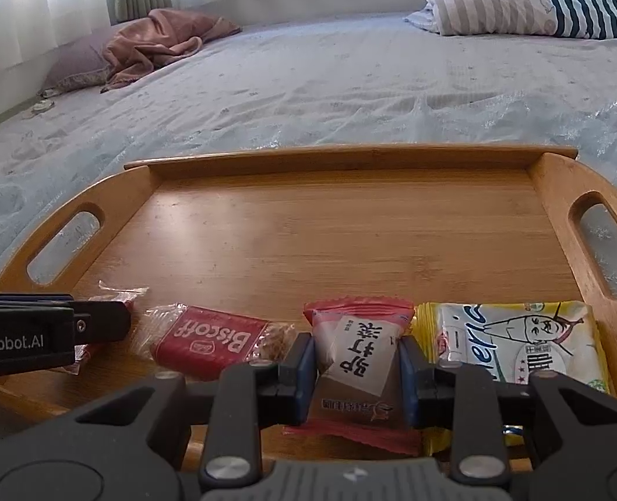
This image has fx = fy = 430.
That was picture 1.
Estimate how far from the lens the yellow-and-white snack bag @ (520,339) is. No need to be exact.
15 cm
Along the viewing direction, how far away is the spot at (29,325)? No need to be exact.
11 cm
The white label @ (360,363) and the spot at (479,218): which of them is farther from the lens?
The spot at (479,218)
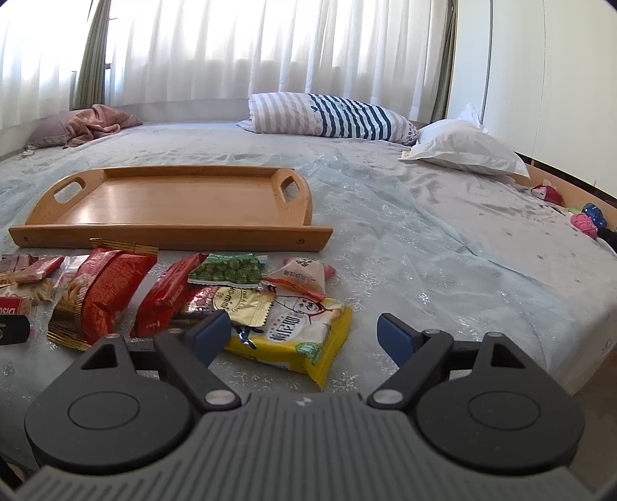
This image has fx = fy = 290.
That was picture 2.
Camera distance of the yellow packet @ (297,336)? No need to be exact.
15 cm
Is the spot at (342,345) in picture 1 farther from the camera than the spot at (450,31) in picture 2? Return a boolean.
False
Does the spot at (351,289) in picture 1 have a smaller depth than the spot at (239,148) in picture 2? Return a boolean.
True
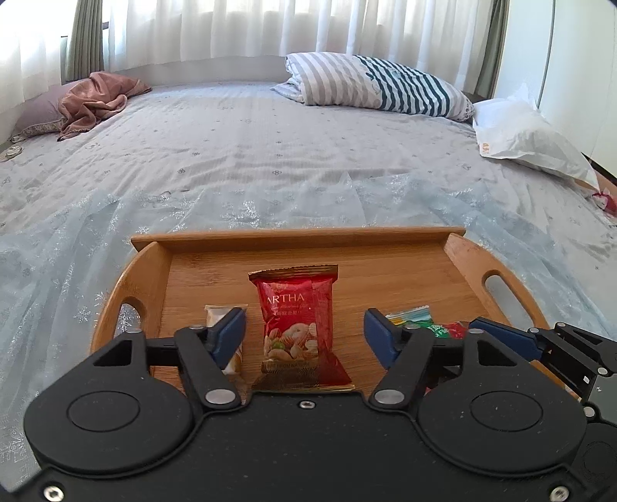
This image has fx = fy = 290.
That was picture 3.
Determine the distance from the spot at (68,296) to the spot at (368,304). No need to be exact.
27 cm
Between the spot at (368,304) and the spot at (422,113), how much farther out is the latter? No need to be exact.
84 cm
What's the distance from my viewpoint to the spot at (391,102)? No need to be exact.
101 cm
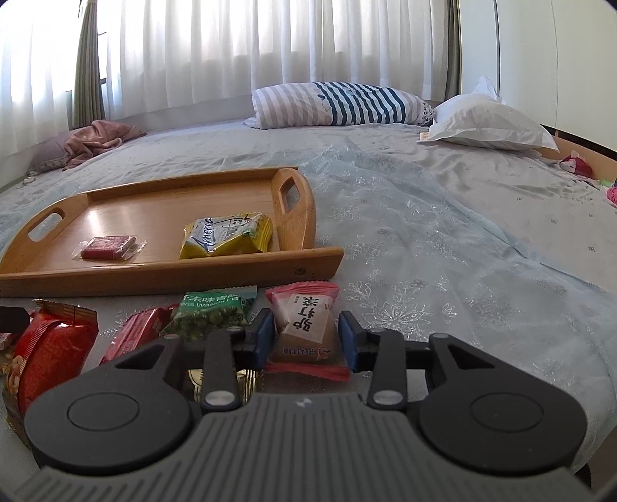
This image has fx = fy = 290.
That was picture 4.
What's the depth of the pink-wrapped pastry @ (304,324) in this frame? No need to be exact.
13 cm
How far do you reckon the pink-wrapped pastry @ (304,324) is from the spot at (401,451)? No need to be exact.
9 cm
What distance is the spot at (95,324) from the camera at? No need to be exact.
12 cm
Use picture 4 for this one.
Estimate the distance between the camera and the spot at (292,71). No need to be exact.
143 cm
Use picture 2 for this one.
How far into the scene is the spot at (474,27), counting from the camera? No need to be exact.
111 cm
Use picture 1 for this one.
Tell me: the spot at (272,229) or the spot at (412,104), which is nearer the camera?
The spot at (272,229)
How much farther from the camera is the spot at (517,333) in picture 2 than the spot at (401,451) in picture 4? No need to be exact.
14 cm
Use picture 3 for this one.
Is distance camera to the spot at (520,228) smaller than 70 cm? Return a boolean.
True
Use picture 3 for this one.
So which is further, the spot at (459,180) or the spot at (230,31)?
The spot at (230,31)
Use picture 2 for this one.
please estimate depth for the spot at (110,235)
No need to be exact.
23 cm
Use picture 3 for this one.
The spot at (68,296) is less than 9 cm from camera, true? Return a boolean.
False
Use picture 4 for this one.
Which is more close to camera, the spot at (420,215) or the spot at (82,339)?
The spot at (82,339)
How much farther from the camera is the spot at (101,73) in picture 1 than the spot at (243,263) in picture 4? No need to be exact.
81 cm
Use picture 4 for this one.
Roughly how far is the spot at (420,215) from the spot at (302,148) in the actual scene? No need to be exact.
48 cm
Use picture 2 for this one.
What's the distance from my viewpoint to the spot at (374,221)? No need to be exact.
36 cm
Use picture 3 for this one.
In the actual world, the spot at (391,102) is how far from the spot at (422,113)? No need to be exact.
17 cm
